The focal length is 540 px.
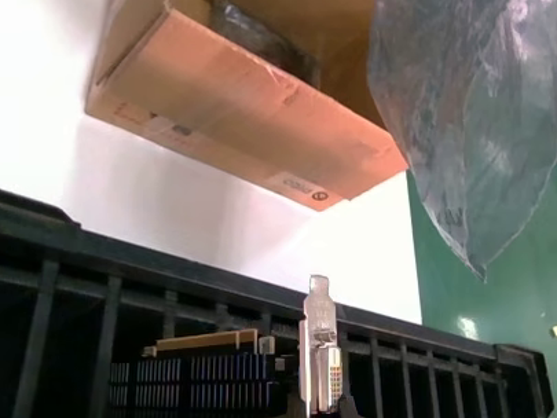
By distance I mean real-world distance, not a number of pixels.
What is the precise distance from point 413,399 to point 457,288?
177.6 centimetres

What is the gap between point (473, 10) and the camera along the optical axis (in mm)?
225

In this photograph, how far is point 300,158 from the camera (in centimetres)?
57.6

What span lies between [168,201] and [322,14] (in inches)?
13.31

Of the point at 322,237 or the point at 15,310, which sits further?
the point at 322,237

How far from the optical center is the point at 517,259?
259.4cm

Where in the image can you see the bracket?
(323, 354)

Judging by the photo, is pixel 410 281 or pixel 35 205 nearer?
pixel 35 205

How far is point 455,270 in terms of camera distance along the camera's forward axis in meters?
2.187

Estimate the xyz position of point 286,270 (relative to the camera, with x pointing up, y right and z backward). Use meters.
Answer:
(-0.069, 0.010, -0.612)

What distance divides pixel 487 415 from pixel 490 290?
76.75 inches

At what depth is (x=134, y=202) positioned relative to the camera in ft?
1.702

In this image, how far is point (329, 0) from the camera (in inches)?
26.95

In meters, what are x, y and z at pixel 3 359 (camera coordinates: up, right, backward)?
(-0.093, -0.170, -0.334)

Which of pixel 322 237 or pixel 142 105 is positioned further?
pixel 322 237

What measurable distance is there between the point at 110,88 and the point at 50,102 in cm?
6.3

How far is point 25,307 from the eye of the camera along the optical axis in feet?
1.028

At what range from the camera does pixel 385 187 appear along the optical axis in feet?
2.618
